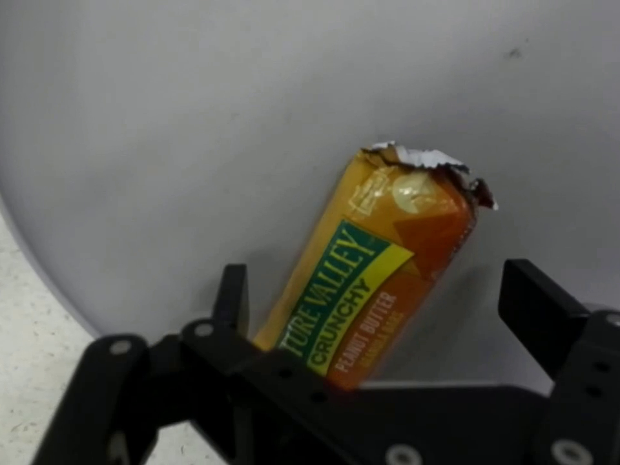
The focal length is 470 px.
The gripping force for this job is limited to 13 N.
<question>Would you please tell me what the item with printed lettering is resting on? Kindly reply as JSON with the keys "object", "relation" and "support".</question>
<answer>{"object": "wrapped snack bar", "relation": "on", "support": "smooth grey surface"}</answer>
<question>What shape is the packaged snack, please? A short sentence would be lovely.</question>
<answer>It is a long, roughly rectangular bar.</answer>
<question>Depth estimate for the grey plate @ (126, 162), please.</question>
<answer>6.3 in.</answer>
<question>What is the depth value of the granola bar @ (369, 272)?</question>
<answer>5.8 in.</answer>
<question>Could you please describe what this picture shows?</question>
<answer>A wrapped Nature Valley Crunchy peanut butter granola bar lies on a smooth grey surface with a curved edge, with black gripper parts in the foreground.</answer>
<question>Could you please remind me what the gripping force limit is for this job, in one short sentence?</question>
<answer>The gripping force limit is 13 N.</answer>
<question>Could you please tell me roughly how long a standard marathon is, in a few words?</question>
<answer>About 42.2 kilometres.</answer>
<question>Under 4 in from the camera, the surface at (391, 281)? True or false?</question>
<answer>False.</answer>
